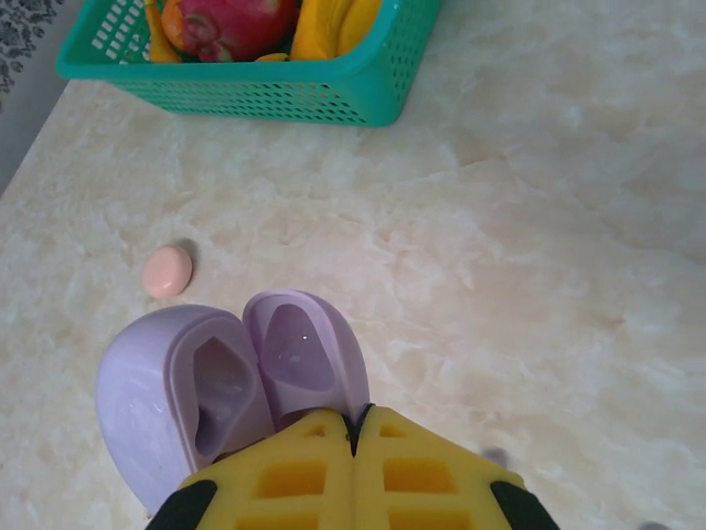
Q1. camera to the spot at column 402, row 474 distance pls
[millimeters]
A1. 71 millimeters

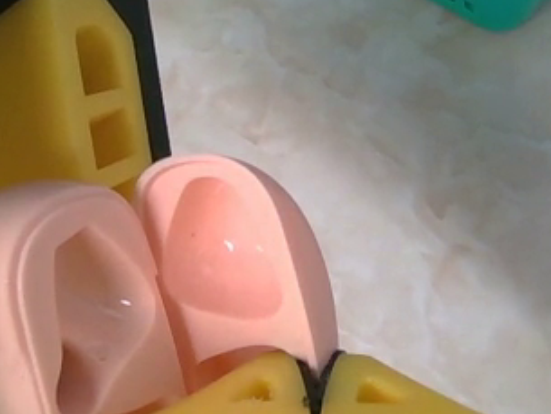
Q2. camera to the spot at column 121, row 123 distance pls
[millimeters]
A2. 111 millimeters

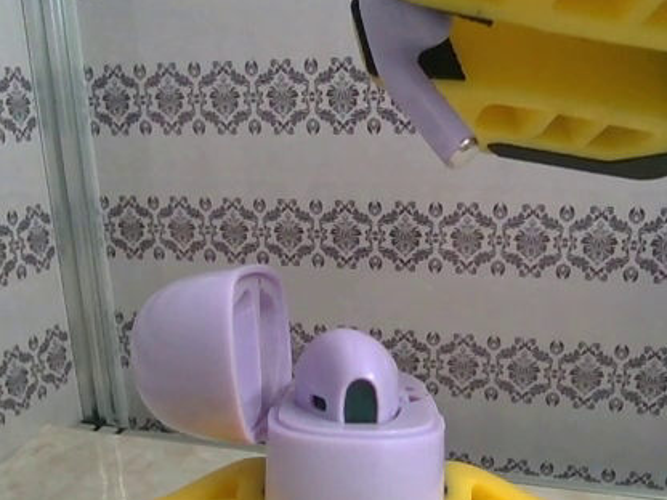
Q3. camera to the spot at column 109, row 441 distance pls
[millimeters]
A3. 646 millimeters

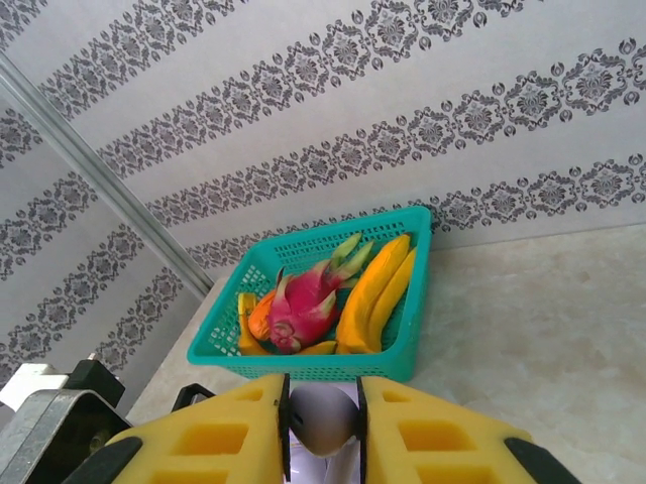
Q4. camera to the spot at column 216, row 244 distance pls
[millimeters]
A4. 853 millimeters

